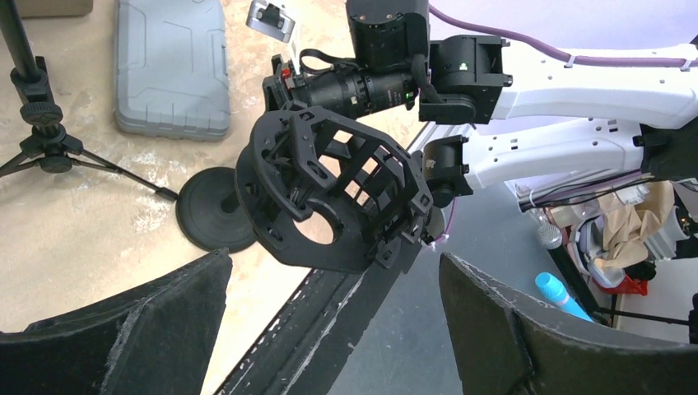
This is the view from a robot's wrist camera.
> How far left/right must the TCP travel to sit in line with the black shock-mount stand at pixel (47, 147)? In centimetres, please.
26.2 cm left.
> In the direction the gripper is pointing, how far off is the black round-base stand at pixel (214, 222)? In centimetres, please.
Looks like 18.0 cm.
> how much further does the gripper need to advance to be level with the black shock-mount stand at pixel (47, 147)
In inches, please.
I'd say 6.3 in.
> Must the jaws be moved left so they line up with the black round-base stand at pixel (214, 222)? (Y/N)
Y
